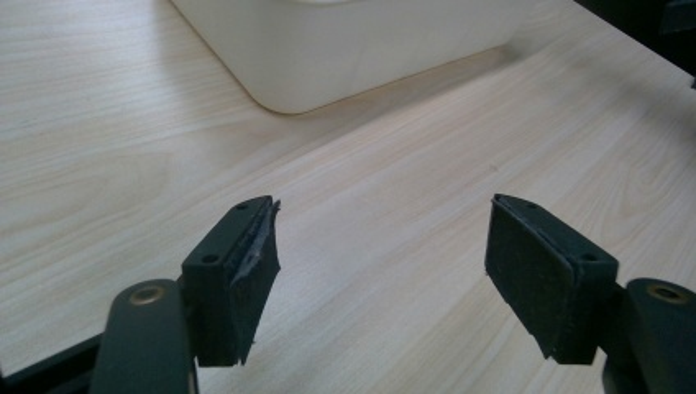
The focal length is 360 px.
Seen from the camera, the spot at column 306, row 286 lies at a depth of 0.164 m.
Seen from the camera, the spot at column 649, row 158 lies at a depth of 0.301 m.
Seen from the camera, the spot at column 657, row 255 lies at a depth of 0.233 m.
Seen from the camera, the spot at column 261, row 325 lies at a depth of 0.150 m.
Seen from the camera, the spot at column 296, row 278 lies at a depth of 0.165 m.
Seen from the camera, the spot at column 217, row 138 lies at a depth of 0.198 m.
